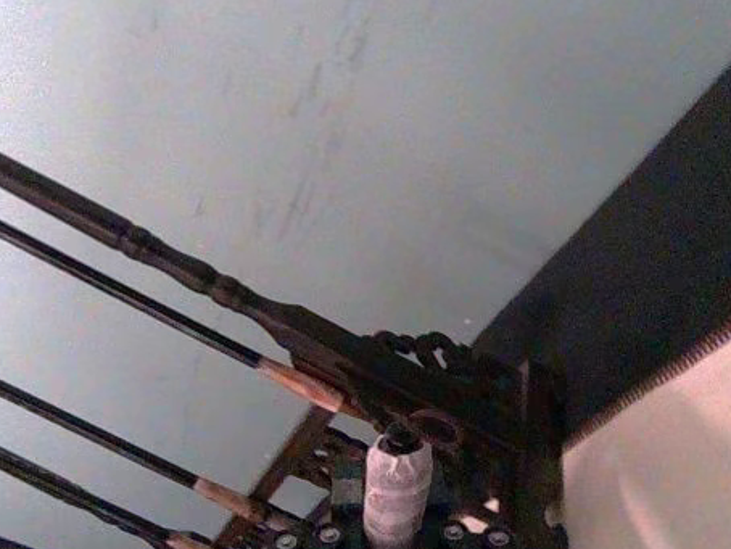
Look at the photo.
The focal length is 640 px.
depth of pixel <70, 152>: 443 mm
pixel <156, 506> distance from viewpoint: 792 mm
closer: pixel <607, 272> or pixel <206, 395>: Pixel <607, 272>
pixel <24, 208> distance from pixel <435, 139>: 329 mm
